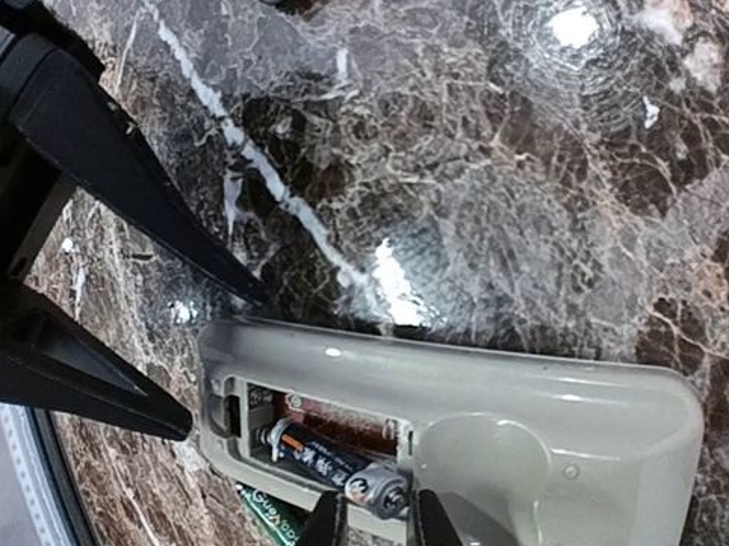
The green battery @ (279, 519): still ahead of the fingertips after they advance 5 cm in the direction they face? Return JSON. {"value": false}
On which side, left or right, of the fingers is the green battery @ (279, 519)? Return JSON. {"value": "left"}
